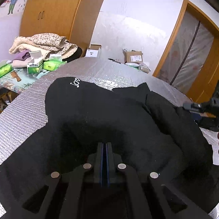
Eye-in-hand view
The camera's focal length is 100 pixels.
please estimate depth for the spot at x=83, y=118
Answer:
0.141 m
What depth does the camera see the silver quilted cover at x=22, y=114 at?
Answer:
0.140 m
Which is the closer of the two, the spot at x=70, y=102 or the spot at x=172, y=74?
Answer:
the spot at x=70, y=102
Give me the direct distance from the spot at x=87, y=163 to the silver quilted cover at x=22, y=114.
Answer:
0.161 m
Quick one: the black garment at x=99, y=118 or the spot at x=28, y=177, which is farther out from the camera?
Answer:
the black garment at x=99, y=118
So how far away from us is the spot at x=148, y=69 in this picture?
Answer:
1.106 m
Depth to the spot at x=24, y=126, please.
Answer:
0.126 m
